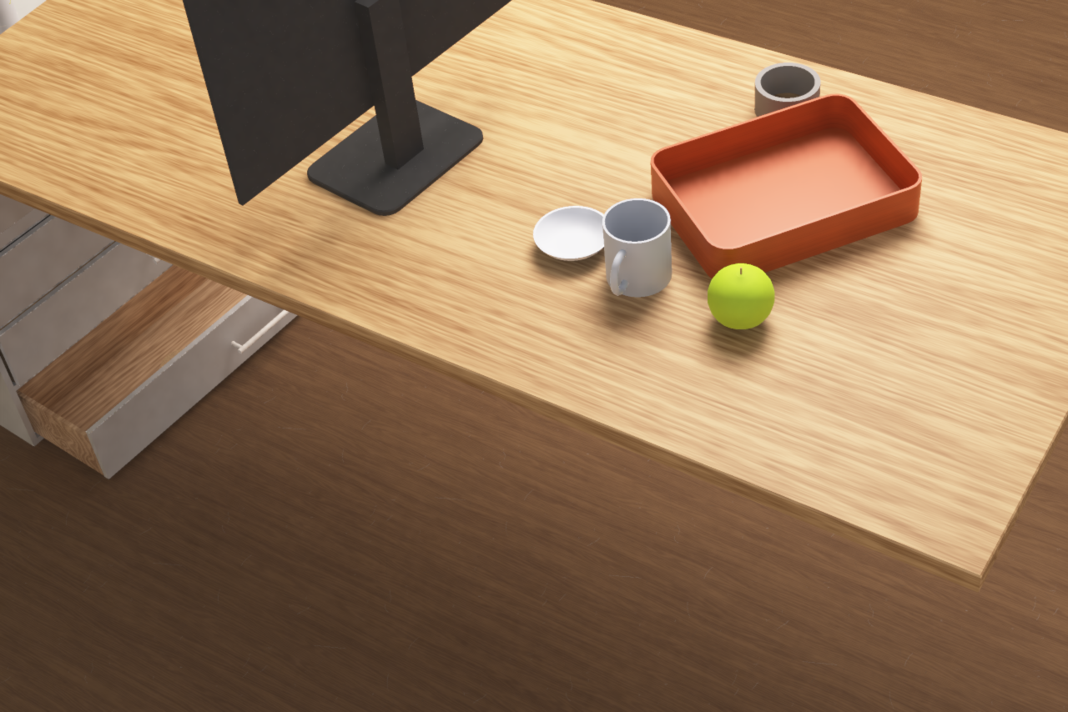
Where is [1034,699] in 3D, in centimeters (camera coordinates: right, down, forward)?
(80.4, 55.2, 266.4)

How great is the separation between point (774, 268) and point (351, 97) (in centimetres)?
61.0

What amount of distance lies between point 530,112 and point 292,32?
448mm

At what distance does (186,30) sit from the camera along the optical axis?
8.659ft

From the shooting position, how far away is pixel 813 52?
3.918 meters

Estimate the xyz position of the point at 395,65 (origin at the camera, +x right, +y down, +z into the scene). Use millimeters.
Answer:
(-186, -392, 2233)

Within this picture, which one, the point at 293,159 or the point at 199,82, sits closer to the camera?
the point at 293,159

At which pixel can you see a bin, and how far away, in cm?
(785, 185), 225.0 cm

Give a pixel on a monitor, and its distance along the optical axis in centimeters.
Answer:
(326, 82), 217.7 centimeters

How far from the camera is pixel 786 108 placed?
2.276 m

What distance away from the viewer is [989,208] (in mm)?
2188

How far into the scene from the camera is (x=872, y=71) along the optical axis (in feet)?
12.631

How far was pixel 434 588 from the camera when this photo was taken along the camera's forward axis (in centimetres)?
291.7

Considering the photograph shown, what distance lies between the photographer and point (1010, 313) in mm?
2050

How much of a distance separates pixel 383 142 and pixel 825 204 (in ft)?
2.019

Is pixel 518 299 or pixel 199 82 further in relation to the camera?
pixel 199 82

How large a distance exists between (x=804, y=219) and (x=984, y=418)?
40.3 cm

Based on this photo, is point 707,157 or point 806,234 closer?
point 806,234

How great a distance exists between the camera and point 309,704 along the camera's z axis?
2.772 meters
